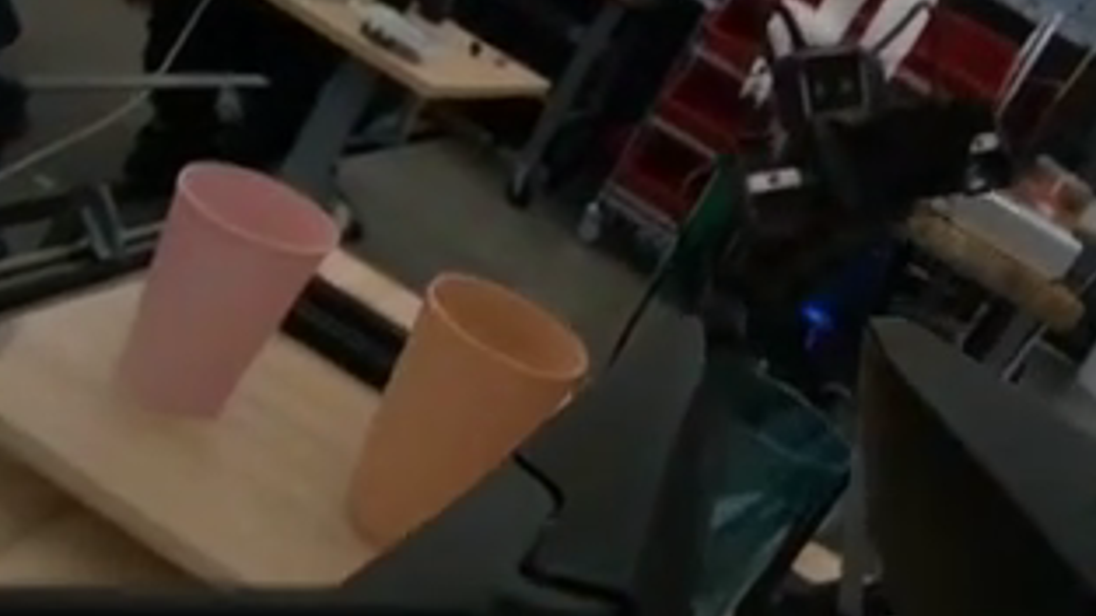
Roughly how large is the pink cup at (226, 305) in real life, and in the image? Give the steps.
True size: about 12.5 cm
Endpoints: (191, 413), (268, 180)
Size in pixels = sqrt((268 - 191)^2 + (413 - 180)^2) = 245 px
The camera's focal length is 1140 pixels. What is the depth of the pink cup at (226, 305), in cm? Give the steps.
Depth = focal length * true size / size in pixels = 1140 * 12.5 / 245 = 58.2 cm
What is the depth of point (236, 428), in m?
0.580
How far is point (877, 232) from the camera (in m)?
0.617
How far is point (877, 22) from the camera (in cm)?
274.4
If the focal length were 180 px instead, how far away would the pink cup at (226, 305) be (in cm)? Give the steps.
Depth = focal length * true size / size in pixels = 180 * 12.5 / 245 = 9.2 cm
